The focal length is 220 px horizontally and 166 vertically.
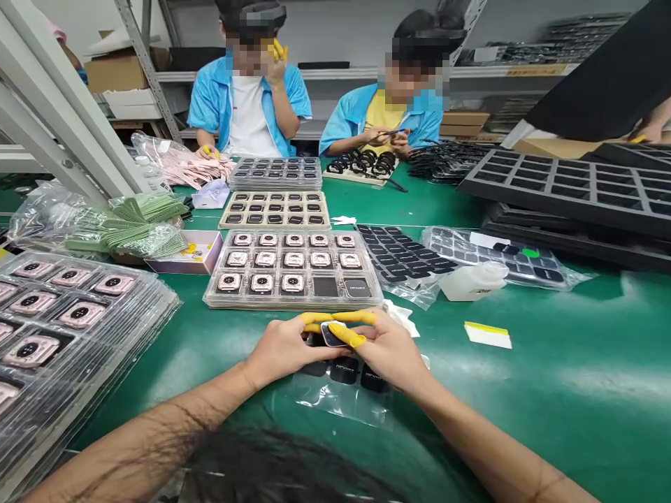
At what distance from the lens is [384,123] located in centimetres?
102.7

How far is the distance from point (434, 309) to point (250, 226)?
0.46 metres

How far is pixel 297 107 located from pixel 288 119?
0.07 meters

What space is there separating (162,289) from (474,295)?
52.5 cm

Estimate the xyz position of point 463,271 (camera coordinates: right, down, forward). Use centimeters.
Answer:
(21.0, 4.8, 45.2)

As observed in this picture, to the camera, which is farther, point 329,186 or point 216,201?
point 329,186

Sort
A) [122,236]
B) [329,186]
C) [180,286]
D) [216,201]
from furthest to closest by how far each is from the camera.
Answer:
[329,186]
[216,201]
[180,286]
[122,236]

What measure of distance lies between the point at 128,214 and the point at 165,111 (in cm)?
184.5

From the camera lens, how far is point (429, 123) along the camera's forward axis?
1.07m

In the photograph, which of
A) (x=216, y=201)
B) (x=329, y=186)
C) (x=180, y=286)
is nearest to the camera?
(x=180, y=286)

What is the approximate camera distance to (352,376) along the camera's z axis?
0.33m

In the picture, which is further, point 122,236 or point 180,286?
point 180,286

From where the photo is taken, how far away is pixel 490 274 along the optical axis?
435mm

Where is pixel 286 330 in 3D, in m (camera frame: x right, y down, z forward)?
(-0.065, 0.141, 0.287)

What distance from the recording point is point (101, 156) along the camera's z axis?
37.3cm

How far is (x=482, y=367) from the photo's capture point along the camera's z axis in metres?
0.40

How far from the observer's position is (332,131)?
1045 millimetres

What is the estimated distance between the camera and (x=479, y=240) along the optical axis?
60.5cm

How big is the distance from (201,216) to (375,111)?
90.0cm

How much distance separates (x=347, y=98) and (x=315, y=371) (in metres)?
1.25

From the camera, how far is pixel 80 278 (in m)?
0.23

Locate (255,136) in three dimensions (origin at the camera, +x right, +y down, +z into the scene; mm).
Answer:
(-371, -705, 988)
